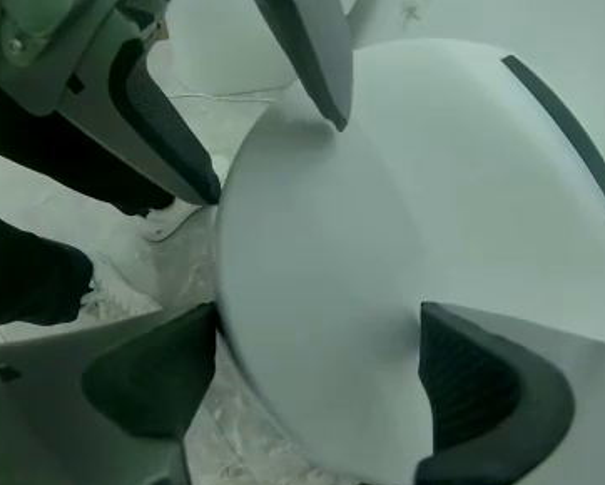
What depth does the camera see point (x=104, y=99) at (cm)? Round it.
7 centimetres
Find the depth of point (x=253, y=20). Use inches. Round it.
21 inches
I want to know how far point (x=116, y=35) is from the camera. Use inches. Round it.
2 inches
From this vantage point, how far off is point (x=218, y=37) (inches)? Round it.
21 inches
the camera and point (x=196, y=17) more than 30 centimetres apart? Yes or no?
yes
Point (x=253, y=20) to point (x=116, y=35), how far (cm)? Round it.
72 centimetres
